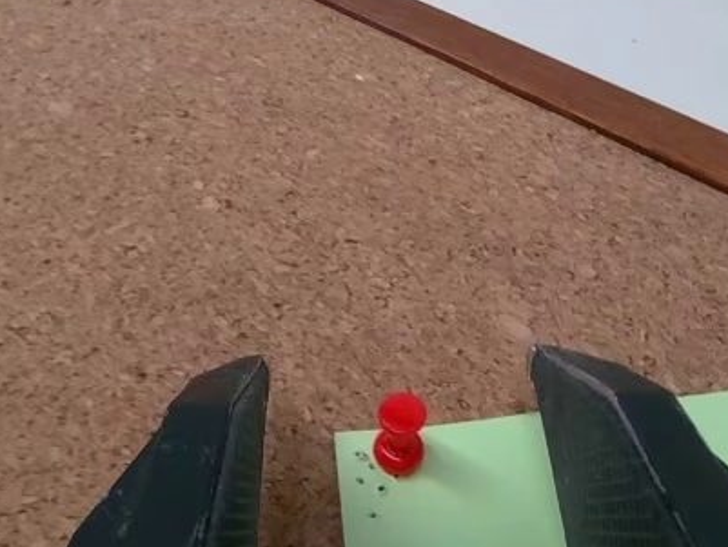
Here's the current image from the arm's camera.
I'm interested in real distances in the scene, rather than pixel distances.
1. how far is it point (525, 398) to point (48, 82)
about 0.139 metres
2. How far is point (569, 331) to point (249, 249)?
about 0.062 metres
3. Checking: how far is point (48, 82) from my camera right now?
about 0.177 metres
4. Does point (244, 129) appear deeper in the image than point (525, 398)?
yes
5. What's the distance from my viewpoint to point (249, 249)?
about 0.139 metres
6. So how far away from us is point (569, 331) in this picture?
about 0.129 metres
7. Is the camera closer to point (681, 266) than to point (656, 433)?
no
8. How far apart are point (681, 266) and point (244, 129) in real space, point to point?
about 0.098 metres
